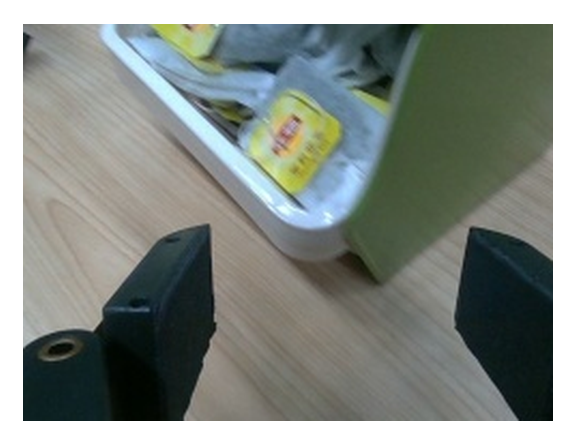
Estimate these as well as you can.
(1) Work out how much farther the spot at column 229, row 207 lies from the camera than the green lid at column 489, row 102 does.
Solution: 0.079 meters behind.
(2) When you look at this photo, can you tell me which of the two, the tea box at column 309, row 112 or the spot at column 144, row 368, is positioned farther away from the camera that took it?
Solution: It would be the tea box at column 309, row 112.
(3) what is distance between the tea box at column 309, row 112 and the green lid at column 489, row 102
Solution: I'd say 0.056 meters.
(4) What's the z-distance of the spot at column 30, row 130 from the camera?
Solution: Maybe 0.237 meters.
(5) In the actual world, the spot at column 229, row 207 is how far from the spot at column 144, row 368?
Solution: 0.143 meters
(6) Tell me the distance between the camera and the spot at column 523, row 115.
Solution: Looks like 0.161 meters.
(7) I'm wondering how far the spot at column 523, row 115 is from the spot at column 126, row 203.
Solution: Roughly 0.163 meters in a straight line.
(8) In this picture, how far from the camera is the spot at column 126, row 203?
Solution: That's 0.210 meters.
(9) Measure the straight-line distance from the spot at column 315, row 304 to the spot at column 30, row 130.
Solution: Approximately 0.171 meters.
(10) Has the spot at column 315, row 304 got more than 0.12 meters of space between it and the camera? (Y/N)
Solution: Y
